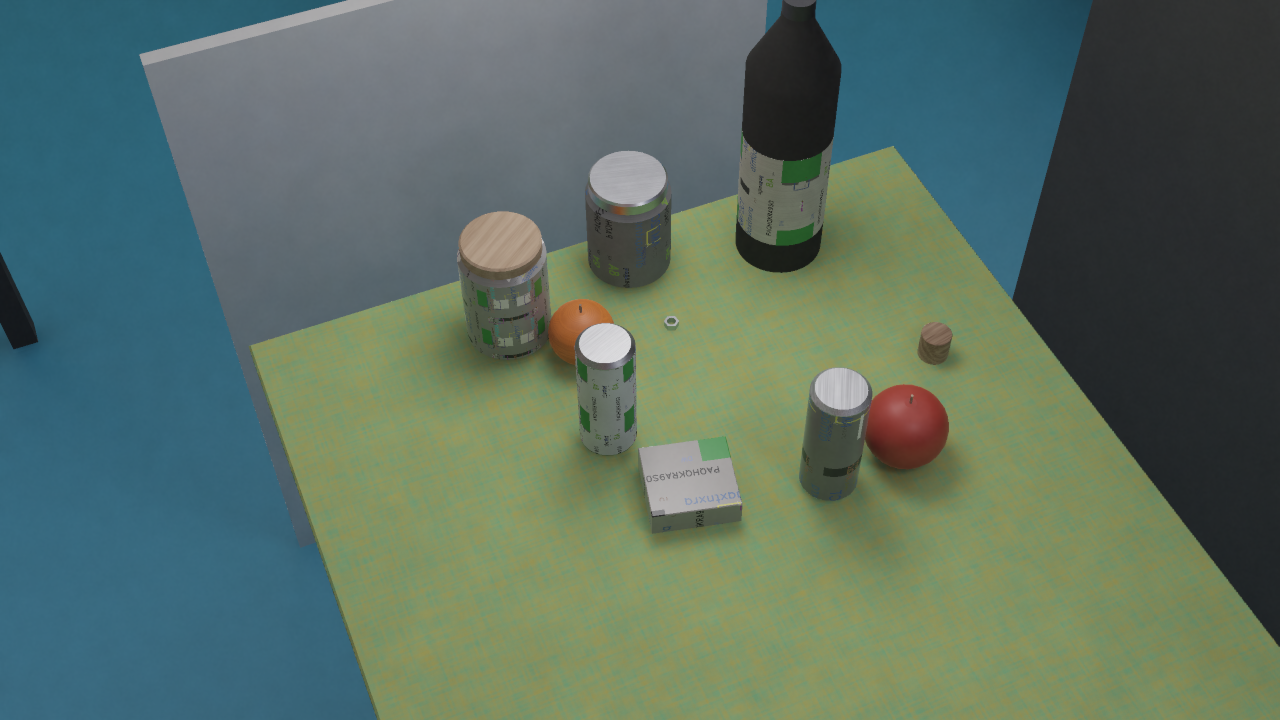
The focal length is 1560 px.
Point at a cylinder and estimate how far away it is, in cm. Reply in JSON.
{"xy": [934, 343], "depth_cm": 148.1}
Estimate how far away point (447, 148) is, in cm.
189.3
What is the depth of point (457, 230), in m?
2.003
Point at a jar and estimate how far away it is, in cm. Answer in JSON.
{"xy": [628, 219], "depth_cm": 148.9}
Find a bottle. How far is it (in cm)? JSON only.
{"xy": [786, 141], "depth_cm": 144.2}
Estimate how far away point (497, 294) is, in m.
1.430
